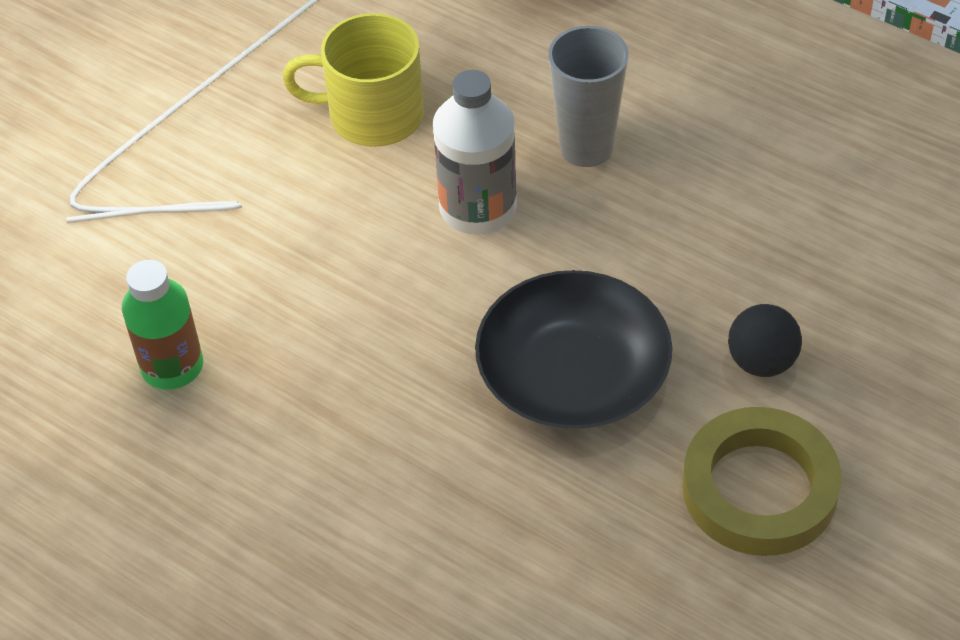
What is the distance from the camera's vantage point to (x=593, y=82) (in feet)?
4.791

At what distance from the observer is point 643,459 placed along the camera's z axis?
4.502 feet

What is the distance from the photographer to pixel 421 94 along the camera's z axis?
5.166 ft

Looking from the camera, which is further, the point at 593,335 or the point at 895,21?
the point at 895,21

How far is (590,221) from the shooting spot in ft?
4.979

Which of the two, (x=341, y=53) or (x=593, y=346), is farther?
(x=341, y=53)

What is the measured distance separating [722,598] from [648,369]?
0.653 ft

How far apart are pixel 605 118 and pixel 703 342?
21.1cm

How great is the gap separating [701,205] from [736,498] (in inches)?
11.40

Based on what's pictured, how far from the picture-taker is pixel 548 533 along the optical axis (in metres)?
1.335

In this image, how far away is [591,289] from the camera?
144.8 centimetres

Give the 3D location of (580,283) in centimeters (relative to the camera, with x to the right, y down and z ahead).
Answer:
(8.1, -2.9, 144.9)

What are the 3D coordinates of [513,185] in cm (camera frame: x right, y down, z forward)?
(2.8, -11.1, 149.6)

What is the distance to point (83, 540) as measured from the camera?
134.4cm

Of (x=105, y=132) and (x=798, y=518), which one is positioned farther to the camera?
(x=105, y=132)

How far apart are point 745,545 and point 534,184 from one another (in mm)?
392

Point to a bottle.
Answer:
(161, 327)

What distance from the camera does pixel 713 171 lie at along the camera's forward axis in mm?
1547
